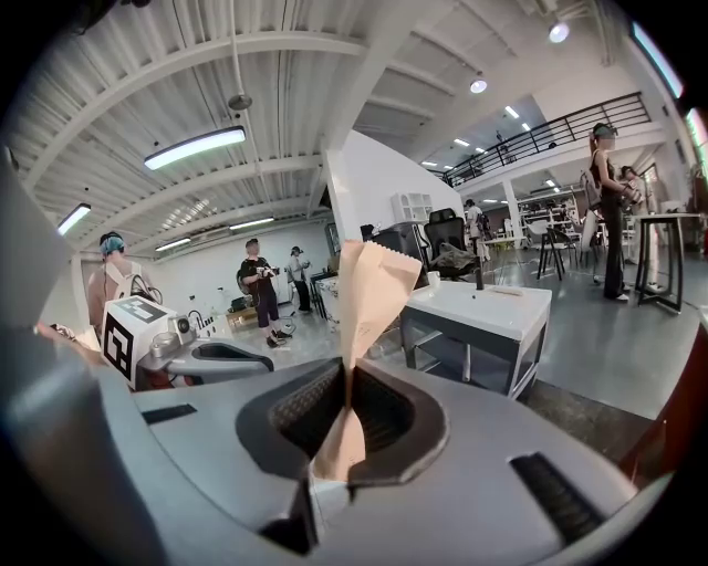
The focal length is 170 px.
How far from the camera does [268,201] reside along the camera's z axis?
3.387 metres

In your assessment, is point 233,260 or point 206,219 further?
point 233,260

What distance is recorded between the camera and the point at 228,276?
4.590 m

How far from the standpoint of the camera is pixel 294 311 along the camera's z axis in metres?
4.151

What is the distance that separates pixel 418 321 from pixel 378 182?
3.295 meters

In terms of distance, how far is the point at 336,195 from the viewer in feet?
6.962

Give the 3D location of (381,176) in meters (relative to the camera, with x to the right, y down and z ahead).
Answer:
(0.599, -2.236, 3.245)

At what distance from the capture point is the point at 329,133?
5.911 feet

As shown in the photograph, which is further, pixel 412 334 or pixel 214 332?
pixel 214 332

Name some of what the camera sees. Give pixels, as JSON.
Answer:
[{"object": "packet", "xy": [371, 290]}]

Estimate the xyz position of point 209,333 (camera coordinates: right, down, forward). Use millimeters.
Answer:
(-2225, 829, 2058)

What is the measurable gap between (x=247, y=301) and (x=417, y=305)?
13.417ft

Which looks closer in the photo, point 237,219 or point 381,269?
point 381,269

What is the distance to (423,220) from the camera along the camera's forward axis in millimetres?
3434

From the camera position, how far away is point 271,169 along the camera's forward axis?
2194 mm

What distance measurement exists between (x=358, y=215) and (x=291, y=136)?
1735 mm

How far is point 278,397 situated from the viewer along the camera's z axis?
0.223ft

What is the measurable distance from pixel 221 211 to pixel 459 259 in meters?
4.919
